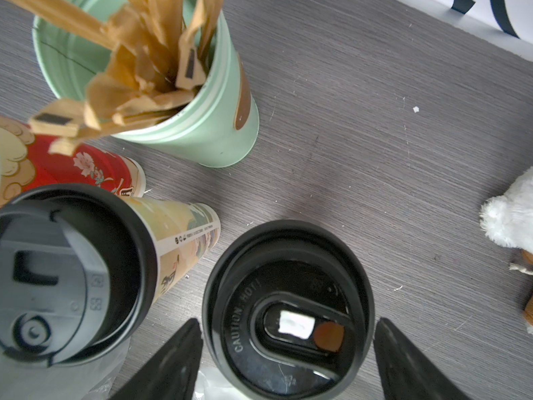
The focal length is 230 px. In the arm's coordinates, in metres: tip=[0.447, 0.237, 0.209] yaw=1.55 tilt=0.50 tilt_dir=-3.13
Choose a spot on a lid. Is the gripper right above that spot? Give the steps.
Lid: pixel (291, 316)
Where the gripper would land: (293, 318)
Error right in the picture ≈ -0.001 m
Error up in the picture ≈ 0.000 m
Picture right, in the arm's axes = (cos(yaw), sin(yaw)) = (cos(1.55), sin(1.55)) = (0.021, 1.000)
Picture up, in the arm's axes = (-sin(yaw), cos(yaw)) = (-1.000, 0.021)
Move = error right × picture right + error up × picture up = -0.001 × (0.021, 1.000) + 0.000 × (-1.000, 0.021) = (0.000, -0.001) m
New position = tip + move = (0.447, 0.237) + (0.000, -0.001) = (0.447, 0.236) m
Distance to move = √(0.000² + (-0.001)²) = 0.001 m
Lined up (within 0.02 m)? 0.001 < 0.02, so yes
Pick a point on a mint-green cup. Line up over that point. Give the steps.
Mint-green cup: pixel (208, 134)
Where the gripper would land: (293, 318)
Error right in the picture ≈ -0.064 m
Error up in the picture ≈ 0.097 m
Picture right, in the arm's axes = (cos(yaw), sin(yaw)) = (cos(1.55), sin(1.55)) = (0.021, 1.000)
Picture up, in the arm's axes = (-sin(yaw), cos(yaw)) = (-1.000, 0.021)
Move = error right × picture right + error up × picture up = -0.064 × (0.021, 1.000) + 0.097 × (-1.000, 0.021) = (-0.098, -0.062) m
New position = tip + move = (0.447, 0.237) + (-0.098, -0.062) = (0.349, 0.175) m
Distance to move = √((-0.098)² + (-0.062)²) = 0.116 m
Already lined up (within 0.02 m)? 0.116 ≥ 0.02, so no
